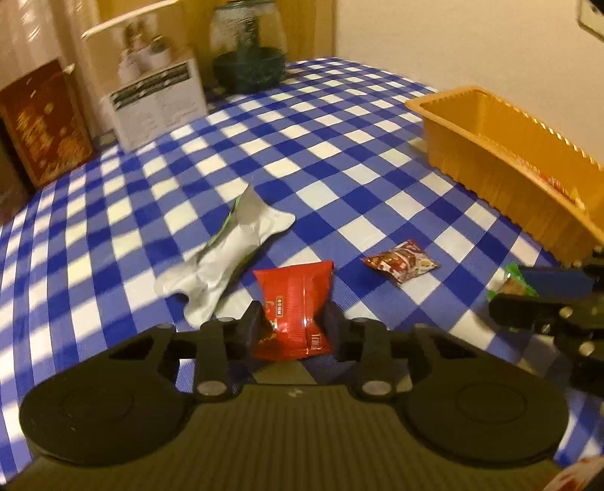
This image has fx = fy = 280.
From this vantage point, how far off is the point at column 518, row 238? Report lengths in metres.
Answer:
0.198 m
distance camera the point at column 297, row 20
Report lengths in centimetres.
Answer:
47.4 cm
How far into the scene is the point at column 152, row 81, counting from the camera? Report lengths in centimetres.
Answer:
28.5 cm
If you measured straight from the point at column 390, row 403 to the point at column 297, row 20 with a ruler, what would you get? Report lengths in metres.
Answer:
0.659 m
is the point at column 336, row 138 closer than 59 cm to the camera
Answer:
Yes
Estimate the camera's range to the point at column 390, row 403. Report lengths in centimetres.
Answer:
5.6 cm
